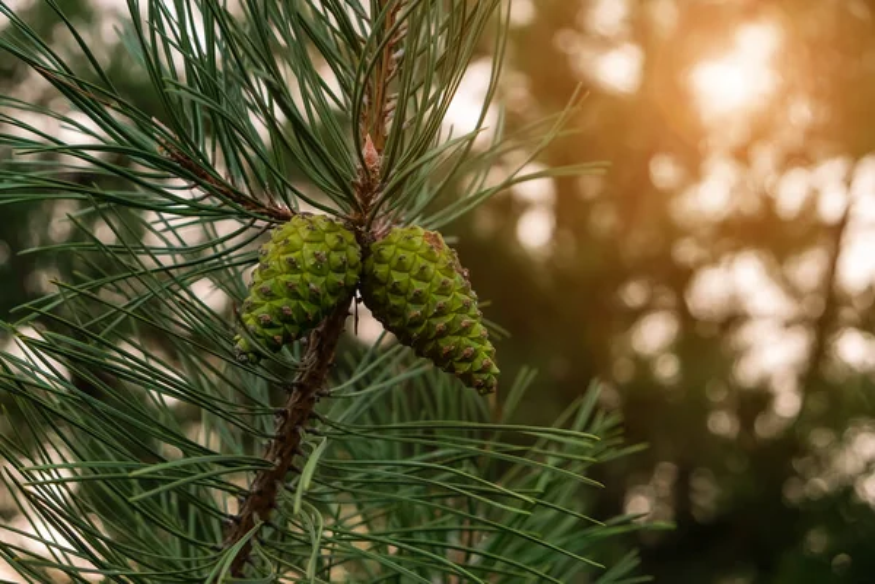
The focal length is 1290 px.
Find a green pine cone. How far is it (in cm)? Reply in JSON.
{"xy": [429, 304], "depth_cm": 32.9}
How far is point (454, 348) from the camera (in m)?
0.329
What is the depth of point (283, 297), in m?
0.317
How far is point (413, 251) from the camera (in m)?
0.331
